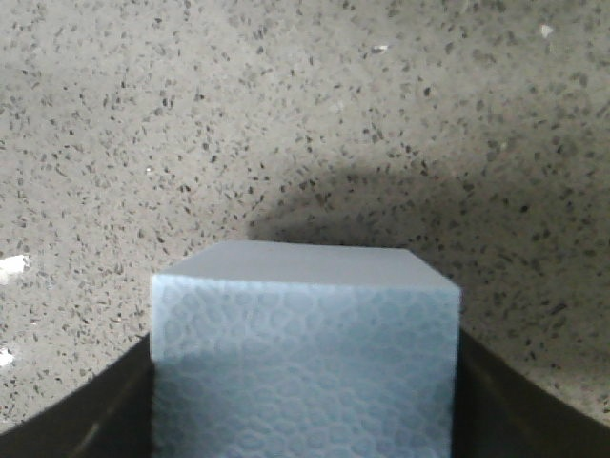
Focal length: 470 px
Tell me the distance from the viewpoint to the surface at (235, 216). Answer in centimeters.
Close to 16.2 centimeters.
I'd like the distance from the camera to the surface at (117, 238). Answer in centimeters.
Somewhere near 17.3 centimeters.
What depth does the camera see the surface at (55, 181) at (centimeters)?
That's 17.6 centimeters.
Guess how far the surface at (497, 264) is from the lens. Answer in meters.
The surface at (497, 264) sits about 0.145 meters away.
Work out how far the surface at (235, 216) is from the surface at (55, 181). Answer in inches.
Approximately 2.8 inches.
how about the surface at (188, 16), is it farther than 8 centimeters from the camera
Yes
